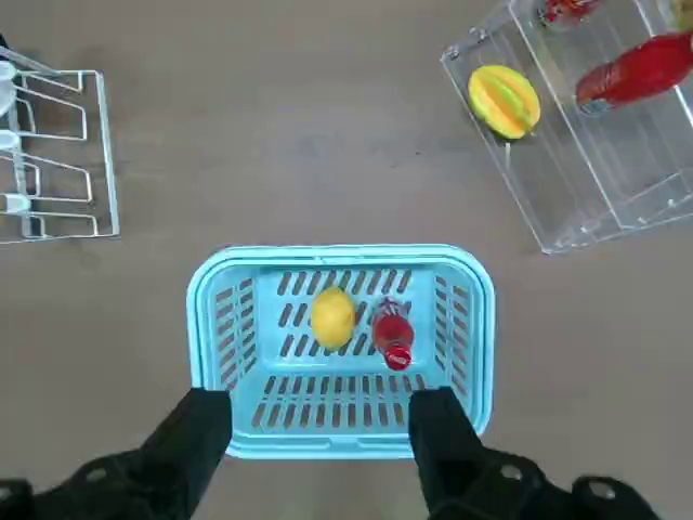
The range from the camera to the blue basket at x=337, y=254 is 43.2cm.
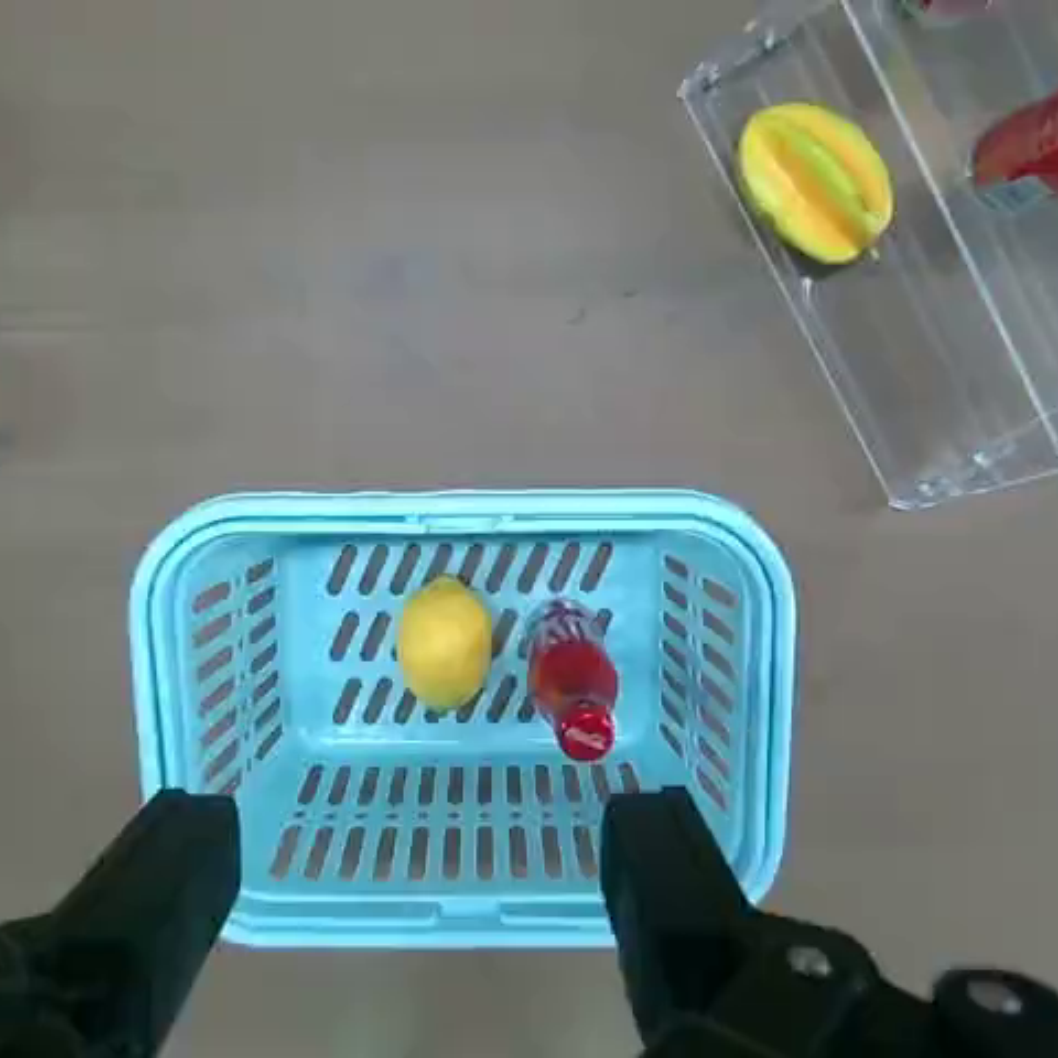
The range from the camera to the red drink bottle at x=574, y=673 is 45.7cm.
